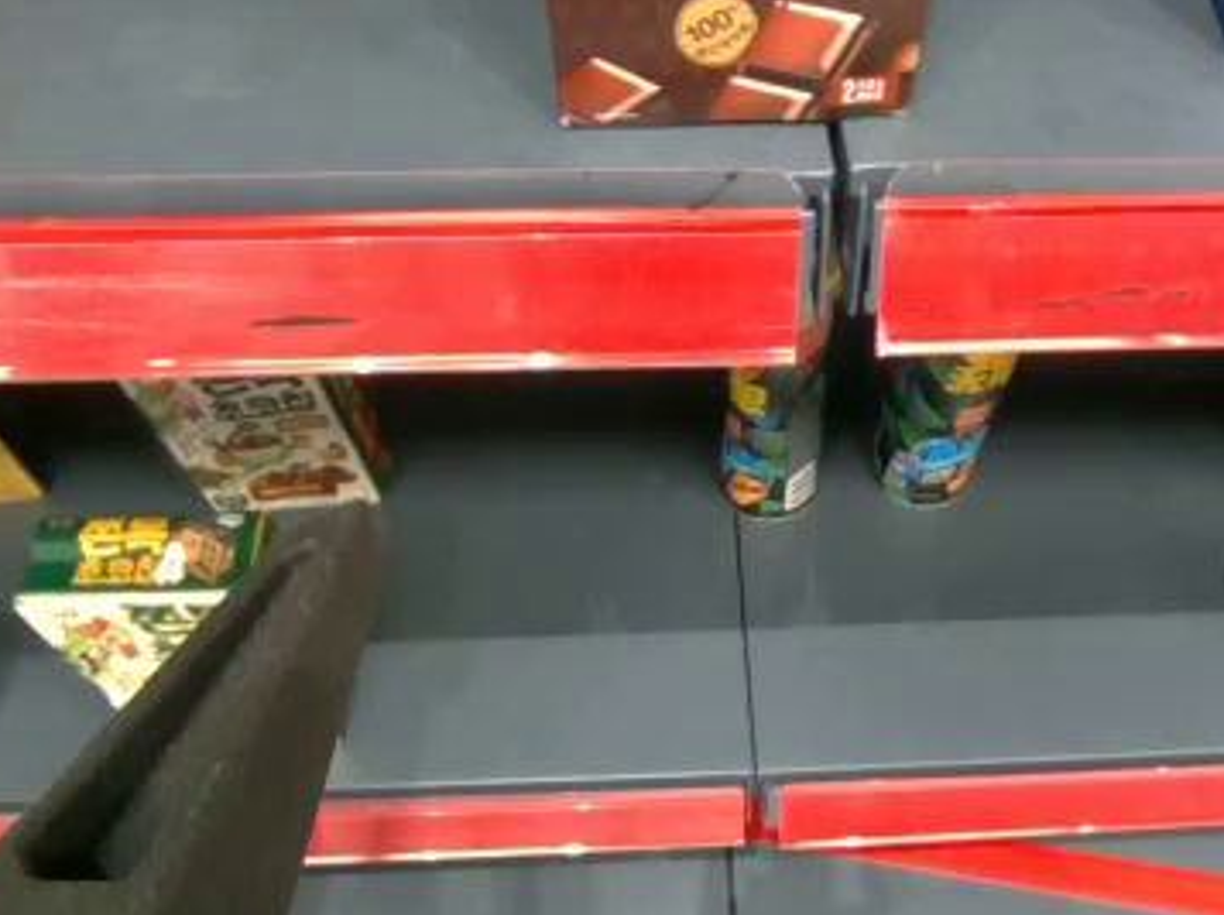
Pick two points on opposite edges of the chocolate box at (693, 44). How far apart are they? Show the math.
True span ~ 8.8 cm
Edge pixels: (557, 44), (920, 44)
Apparent span = 920 - 557 = 363 px
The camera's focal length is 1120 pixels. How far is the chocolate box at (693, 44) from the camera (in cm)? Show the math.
Depth = focal length * true span / apparent span = 1120 * 8.8 / 363 = 27.2 cm
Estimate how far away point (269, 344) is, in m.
0.29
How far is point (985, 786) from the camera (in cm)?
60.6
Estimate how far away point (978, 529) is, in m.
0.68
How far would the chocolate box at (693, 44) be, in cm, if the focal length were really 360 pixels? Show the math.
Depth = focal length * true span / apparent span = 360 * 8.8 / 363 = 8.7 cm
